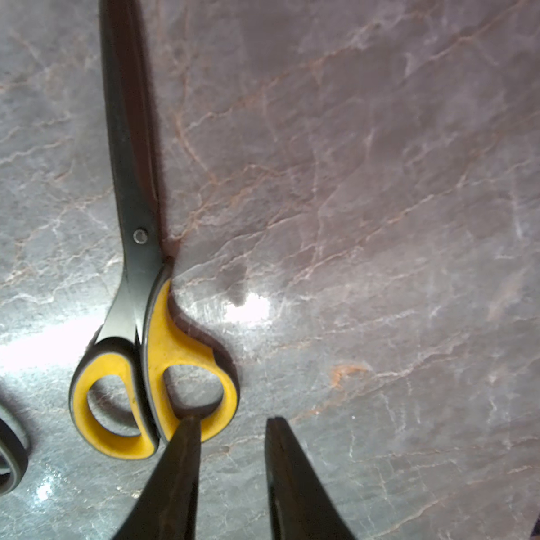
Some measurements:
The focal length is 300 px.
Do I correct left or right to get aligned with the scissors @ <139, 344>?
left
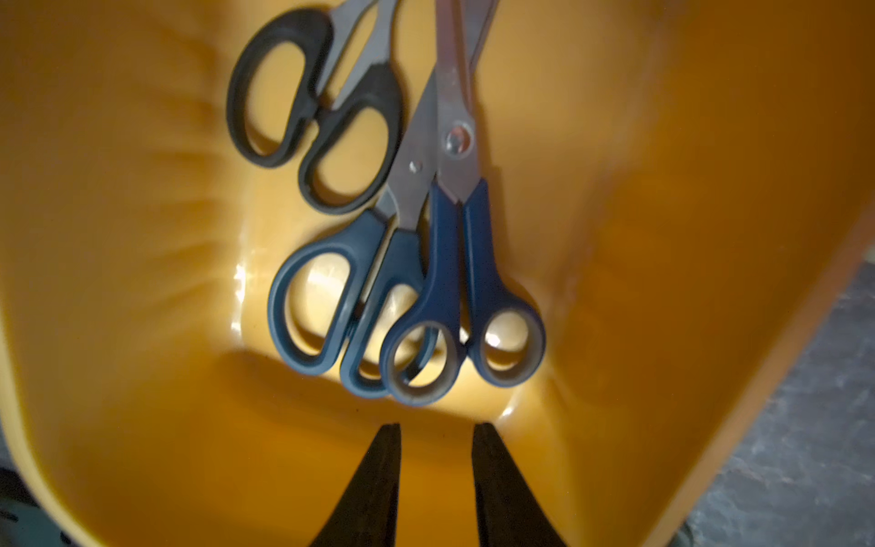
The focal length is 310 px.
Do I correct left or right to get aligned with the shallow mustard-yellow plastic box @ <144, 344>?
left
